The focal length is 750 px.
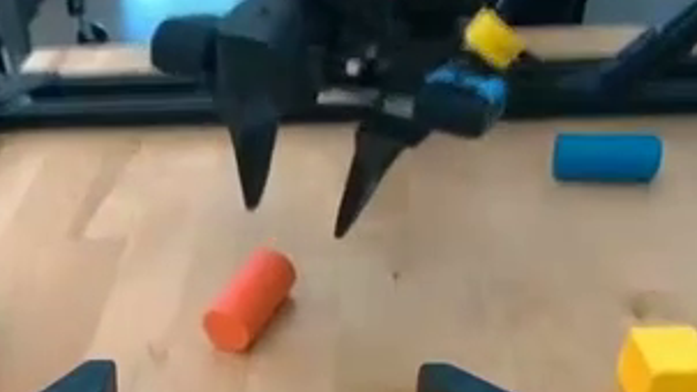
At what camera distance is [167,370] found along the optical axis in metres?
0.391

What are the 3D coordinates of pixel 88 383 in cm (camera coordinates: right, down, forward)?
(-3.3, 2.4, 9.0)

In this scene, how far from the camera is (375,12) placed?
0.343m

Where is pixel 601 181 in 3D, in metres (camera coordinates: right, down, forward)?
(0.167, -0.008, 0.553)

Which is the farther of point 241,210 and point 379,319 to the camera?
point 241,210

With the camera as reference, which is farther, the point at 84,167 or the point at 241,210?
the point at 84,167

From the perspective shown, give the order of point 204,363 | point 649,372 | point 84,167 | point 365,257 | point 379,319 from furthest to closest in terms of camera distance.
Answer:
point 84,167, point 365,257, point 379,319, point 204,363, point 649,372

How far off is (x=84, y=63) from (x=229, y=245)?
34.9 cm

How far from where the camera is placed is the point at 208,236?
1.625 feet

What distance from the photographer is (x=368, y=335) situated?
0.419m

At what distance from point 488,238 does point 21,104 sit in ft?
1.331

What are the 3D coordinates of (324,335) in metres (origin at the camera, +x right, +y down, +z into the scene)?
(-0.014, 0.078, 0.418)

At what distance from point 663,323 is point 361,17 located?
0.236 metres

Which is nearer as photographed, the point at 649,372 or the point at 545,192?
the point at 649,372

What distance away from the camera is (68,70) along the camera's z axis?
72.1cm

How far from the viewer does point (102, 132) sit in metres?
0.618

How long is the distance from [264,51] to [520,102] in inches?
13.26

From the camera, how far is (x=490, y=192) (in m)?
0.540

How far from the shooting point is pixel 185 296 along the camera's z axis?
0.444 metres

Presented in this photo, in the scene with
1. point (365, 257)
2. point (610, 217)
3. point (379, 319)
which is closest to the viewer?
point (379, 319)

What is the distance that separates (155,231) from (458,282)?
0.200 meters

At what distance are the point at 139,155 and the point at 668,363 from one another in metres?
0.394

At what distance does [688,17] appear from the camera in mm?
592
